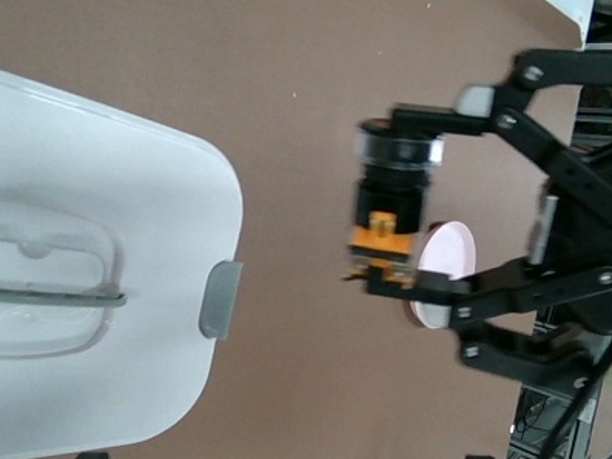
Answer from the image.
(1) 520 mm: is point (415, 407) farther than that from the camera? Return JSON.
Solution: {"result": true}
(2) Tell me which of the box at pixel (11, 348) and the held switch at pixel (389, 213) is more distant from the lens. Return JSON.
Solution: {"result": "box"}
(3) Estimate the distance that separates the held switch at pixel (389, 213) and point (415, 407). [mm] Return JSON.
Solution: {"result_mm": 879}
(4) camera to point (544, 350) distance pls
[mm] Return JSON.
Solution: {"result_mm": 248}
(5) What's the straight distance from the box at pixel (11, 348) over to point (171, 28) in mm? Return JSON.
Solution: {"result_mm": 345}
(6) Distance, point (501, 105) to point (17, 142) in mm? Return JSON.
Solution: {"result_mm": 277}
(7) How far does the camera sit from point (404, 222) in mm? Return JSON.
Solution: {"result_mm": 236}
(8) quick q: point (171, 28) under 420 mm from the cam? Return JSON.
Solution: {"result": false}
